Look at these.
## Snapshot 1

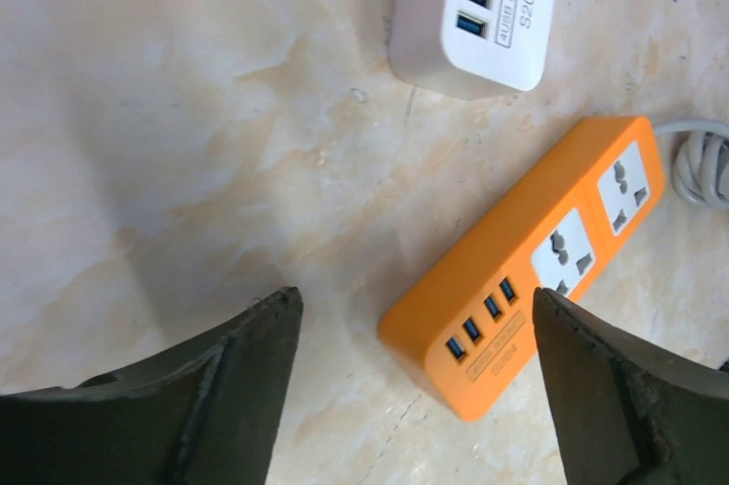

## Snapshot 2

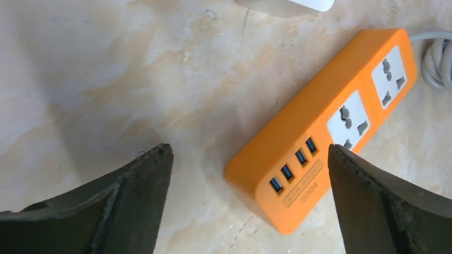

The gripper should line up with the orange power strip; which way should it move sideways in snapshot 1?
right
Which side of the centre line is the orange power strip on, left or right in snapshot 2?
right
